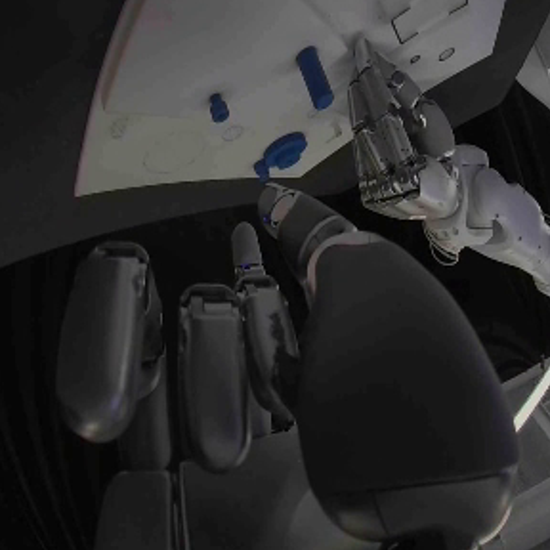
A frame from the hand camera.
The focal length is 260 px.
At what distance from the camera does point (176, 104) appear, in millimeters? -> Around 156mm.
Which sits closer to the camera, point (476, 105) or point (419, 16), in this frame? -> It's point (419, 16).
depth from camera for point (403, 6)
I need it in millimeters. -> Close to 131mm.
